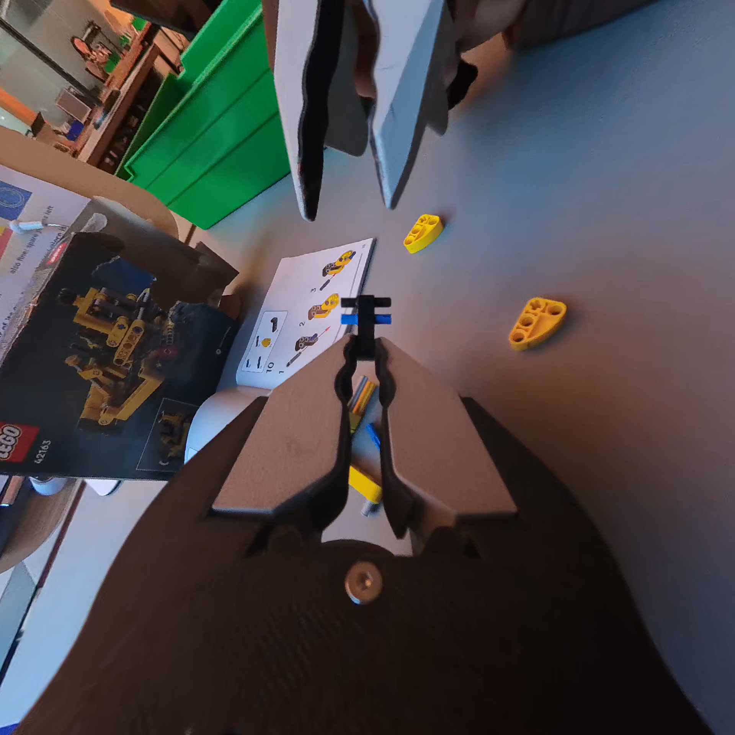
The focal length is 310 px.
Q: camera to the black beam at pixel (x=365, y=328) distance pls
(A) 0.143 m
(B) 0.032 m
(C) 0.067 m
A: A
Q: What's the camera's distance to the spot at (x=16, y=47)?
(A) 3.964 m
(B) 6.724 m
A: A
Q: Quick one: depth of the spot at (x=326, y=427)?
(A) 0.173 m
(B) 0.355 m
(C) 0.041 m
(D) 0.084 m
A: D
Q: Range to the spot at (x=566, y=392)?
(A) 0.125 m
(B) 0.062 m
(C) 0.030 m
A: A
